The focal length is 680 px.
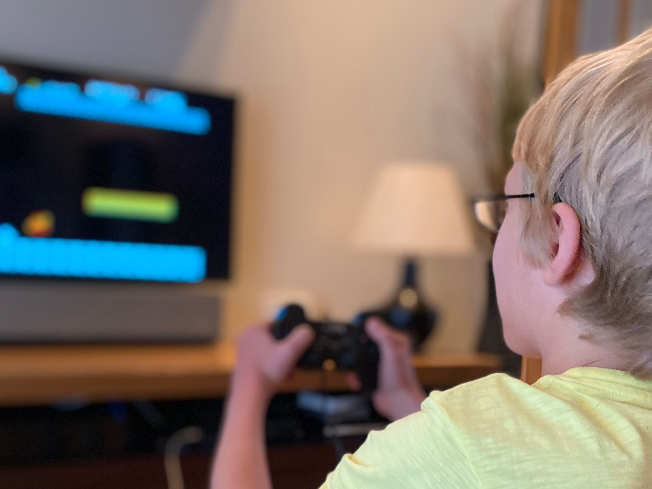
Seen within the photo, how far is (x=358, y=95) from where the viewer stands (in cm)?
202

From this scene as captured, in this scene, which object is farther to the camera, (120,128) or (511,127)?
(511,127)

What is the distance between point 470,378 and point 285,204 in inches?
55.8

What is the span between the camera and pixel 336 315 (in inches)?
79.5

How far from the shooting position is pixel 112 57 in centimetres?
170

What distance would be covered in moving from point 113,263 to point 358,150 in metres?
0.81

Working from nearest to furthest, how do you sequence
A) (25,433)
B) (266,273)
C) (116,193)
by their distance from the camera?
(25,433) → (116,193) → (266,273)

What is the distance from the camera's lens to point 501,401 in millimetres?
395

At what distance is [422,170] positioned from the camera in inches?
72.1

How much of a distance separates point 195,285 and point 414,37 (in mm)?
1015

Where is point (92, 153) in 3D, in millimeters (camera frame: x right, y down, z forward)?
(-551, -215, 1582)

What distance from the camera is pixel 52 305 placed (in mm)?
1523

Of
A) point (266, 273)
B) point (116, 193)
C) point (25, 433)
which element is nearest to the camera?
point (25, 433)

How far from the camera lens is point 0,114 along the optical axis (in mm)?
1493

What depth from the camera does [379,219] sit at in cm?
181

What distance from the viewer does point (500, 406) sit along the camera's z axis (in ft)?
1.29

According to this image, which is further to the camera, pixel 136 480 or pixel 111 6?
pixel 111 6

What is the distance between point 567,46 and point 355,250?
3.99 feet

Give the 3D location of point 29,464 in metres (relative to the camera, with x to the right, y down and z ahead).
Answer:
(-0.57, 0.43, 1.29)

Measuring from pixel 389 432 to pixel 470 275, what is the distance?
1838 millimetres

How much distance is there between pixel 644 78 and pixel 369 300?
66.2 inches

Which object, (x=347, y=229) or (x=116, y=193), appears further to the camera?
(x=347, y=229)

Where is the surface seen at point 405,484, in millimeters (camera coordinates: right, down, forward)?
(46, 138, 390)
